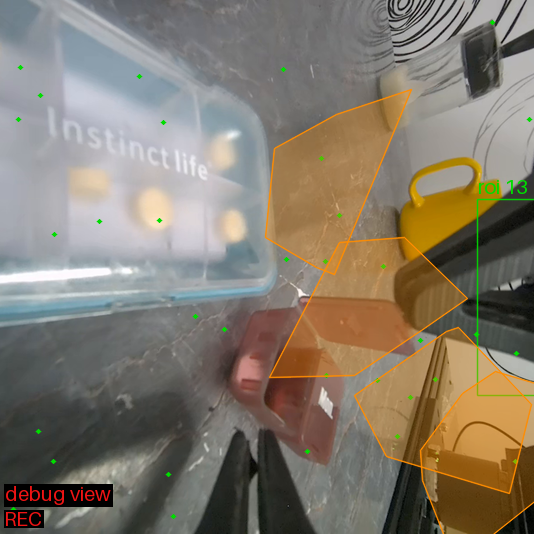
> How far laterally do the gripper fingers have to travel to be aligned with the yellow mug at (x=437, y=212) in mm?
Around 205mm right.
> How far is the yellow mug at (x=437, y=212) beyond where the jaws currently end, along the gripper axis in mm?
Estimated 257mm.
